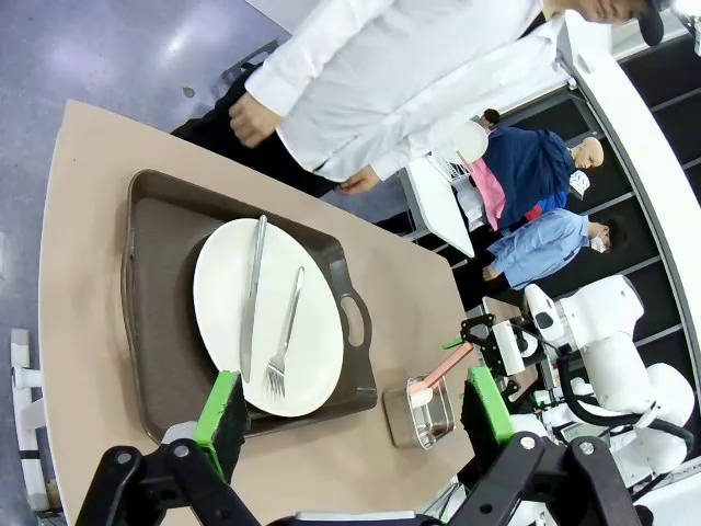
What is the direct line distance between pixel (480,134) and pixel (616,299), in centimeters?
around 134 centimeters
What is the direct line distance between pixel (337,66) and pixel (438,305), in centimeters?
around 68 centimeters
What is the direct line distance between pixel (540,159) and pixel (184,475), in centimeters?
around 213 centimeters
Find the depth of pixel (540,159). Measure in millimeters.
around 1847 millimeters
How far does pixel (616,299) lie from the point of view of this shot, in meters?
around 0.51 meters
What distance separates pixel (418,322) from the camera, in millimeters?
around 900 millimeters
